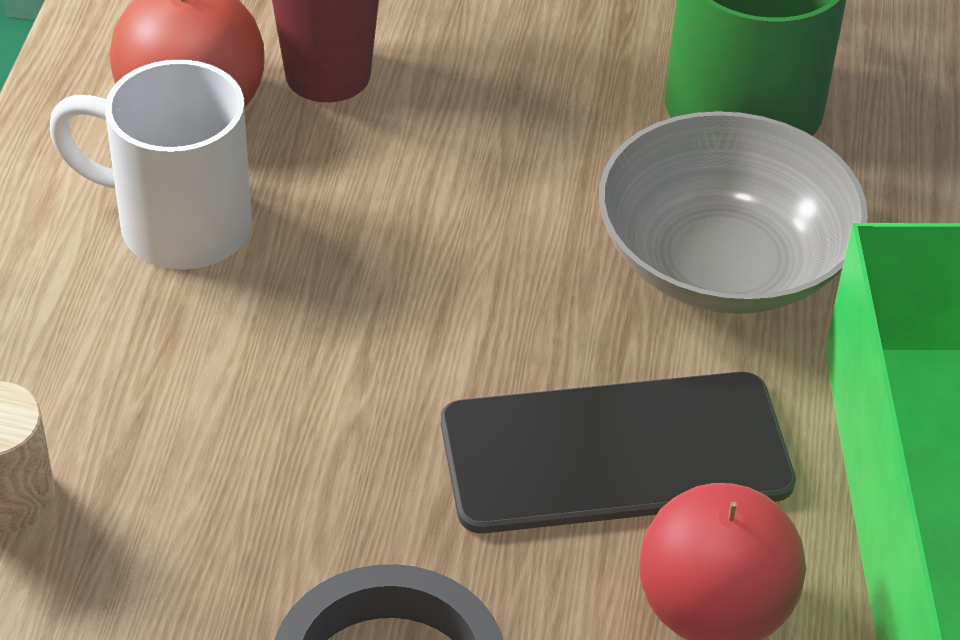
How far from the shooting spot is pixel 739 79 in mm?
1116

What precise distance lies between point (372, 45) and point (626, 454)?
0.298 meters

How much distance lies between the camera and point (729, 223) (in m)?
1.112

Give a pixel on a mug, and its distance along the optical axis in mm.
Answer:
[170, 185], 1041 mm

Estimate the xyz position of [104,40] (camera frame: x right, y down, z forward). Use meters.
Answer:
(-0.211, -0.157, 1.204)

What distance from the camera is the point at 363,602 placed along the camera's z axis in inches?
36.64

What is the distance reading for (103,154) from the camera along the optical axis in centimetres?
114.0

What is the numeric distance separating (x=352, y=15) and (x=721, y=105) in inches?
7.89

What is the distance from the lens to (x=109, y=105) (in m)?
1.046

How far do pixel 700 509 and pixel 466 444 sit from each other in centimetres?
13.8

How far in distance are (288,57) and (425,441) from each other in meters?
0.260

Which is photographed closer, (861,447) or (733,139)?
(861,447)

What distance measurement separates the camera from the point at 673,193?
1116mm

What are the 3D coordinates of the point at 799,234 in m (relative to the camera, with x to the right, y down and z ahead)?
(0.164, -0.044, 1.102)

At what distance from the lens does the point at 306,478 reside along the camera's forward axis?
995mm

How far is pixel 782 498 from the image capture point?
99.1 cm

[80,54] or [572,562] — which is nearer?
[572,562]

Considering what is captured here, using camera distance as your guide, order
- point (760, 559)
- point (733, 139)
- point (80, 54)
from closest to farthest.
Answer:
point (760, 559) < point (733, 139) < point (80, 54)
